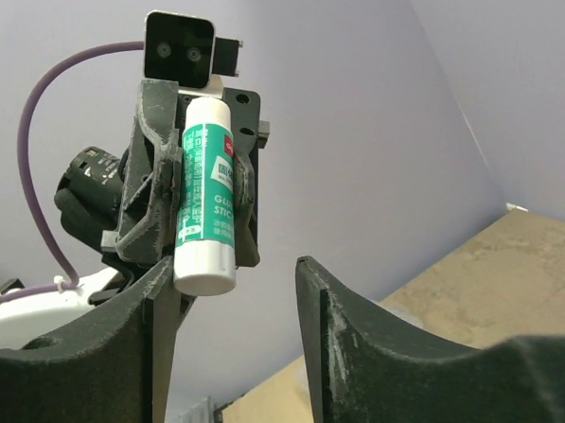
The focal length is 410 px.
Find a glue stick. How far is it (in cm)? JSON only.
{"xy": [206, 236], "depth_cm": 12.6}
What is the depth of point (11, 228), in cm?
73.9
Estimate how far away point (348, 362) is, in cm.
9.7
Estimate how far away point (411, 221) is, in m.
0.821
